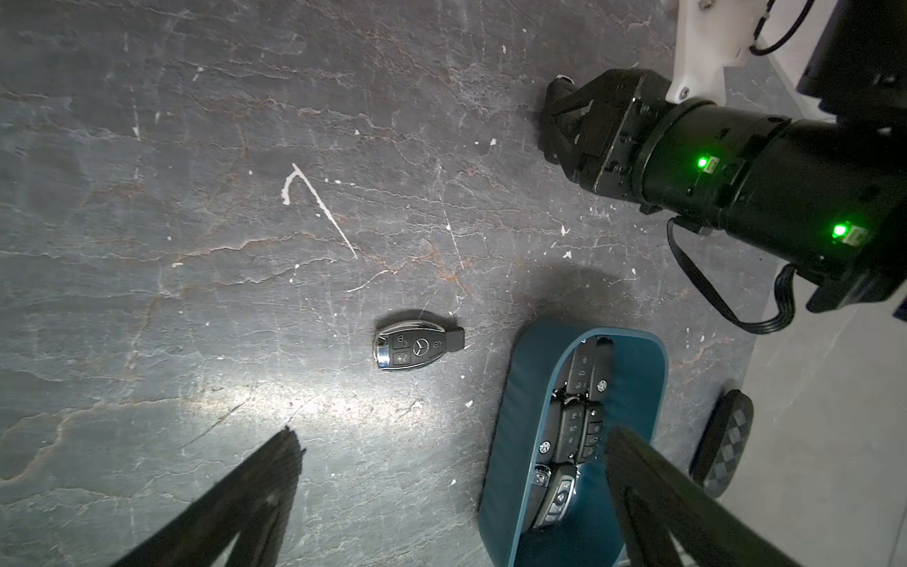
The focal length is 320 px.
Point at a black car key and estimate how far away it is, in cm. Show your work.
Location: (593, 420)
Edges: (585, 462), (597, 403)
Size in the image = sqrt((597 - 585)^2 + (462 - 403)^2) = 60 px
Real size: about 6.5 cm
Distance = focal length * real size / size in the image = 320 * 6.5 / 60 = 34.7 cm
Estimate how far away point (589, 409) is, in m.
0.342
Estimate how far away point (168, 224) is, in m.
0.180
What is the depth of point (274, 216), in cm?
20.3
